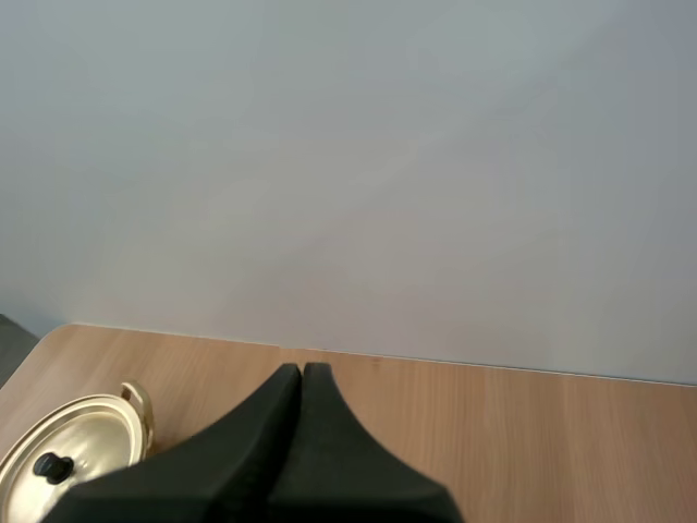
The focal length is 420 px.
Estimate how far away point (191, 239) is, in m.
0.44
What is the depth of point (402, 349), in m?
0.52
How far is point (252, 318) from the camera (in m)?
0.54
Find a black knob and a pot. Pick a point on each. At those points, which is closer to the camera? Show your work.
Black knob: at (54, 467), depth ≈ 41.5 cm
Pot: at (98, 435), depth ≈ 46.0 cm
Compare the depths: 41.5 < 46.0
Closer to the camera: black knob
